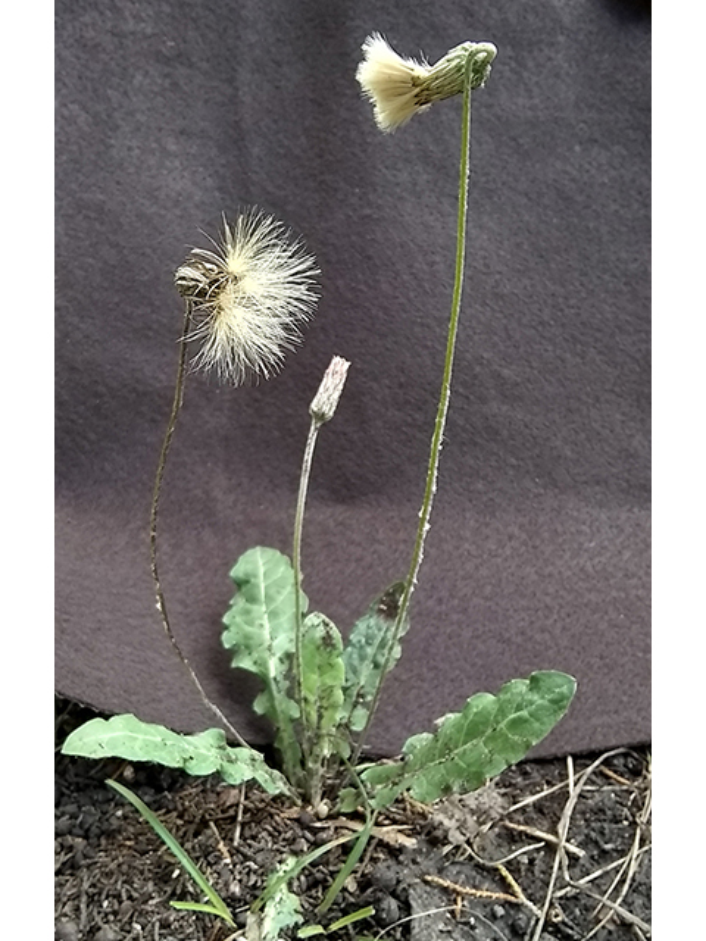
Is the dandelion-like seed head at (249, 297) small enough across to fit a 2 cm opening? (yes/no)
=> No.
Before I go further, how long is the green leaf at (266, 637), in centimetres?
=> Around 7.8 cm.
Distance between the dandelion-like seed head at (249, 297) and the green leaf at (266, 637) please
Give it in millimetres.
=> Around 129 mm.
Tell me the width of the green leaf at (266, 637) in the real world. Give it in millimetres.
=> Around 23 mm.
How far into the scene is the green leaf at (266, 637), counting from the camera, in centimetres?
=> Around 47.3 cm.
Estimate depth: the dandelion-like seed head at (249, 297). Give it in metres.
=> Around 0.397 m.
